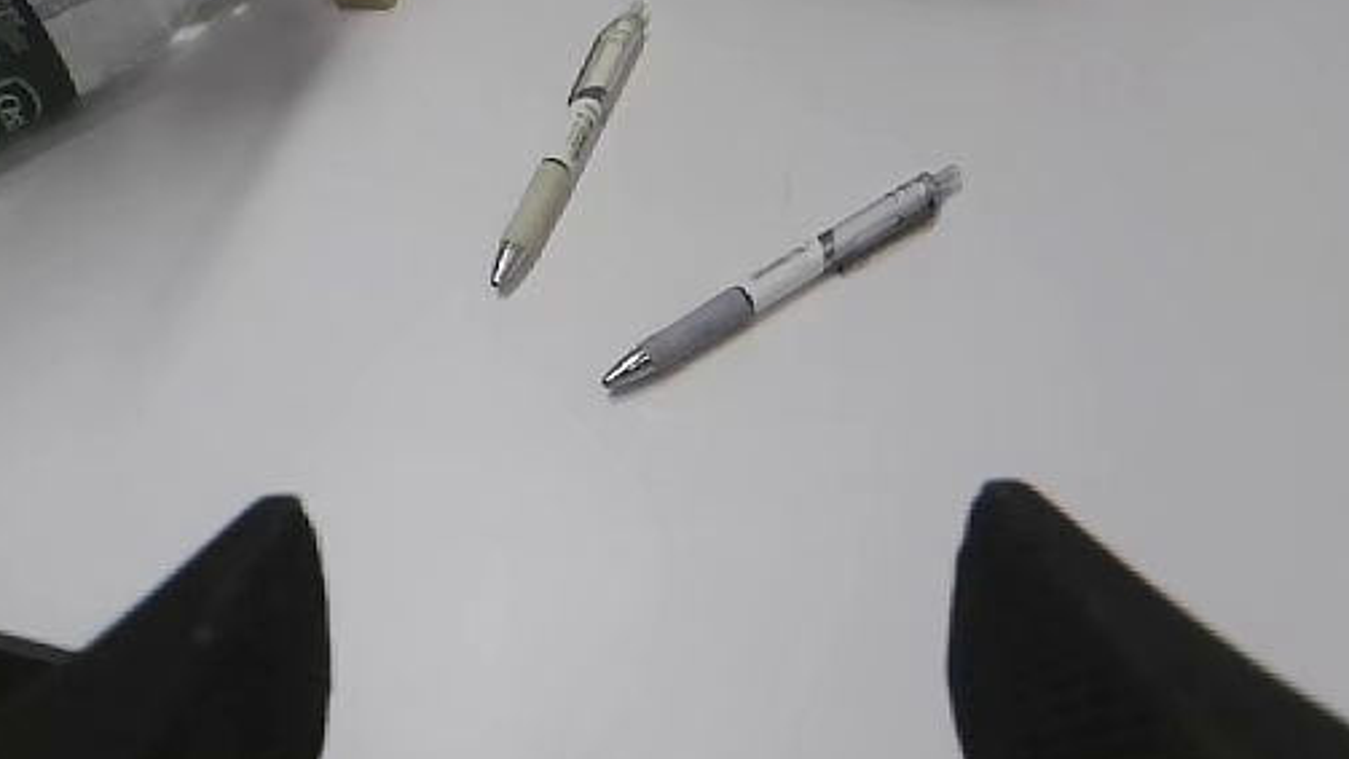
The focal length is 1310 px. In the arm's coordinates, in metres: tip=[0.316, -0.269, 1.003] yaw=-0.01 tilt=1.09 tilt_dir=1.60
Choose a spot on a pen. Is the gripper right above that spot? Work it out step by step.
Pen: at (910, 205)
Spot straight below the gripper: below the picture
Gap right in the picture ≈ 0.079 m
Gap up in the picture ≈ 0.238 m
Picture right, in the arm's axes = (cos(yaw), sin(yaw)) = (cos(-0.01), sin(-0.01)) = (1.000, -0.010)
Picture up, in the arm's axes = (-sin(yaw), cos(yaw)) = (0.010, 1.000)
Move = gap right × picture right + gap up × picture up = 0.079 × (1.000, -0.010) + 0.238 × (0.010, 1.000) = (0.081, 0.237) m
Target = tip + move = (0.316, -0.269) + (0.081, 0.237) = (0.397, -0.032) m
Length of the move = √(0.081² + 0.237²) = 0.250 m
Lined up (within 0.02 m)? 0.250 ≥ 0.02, so no
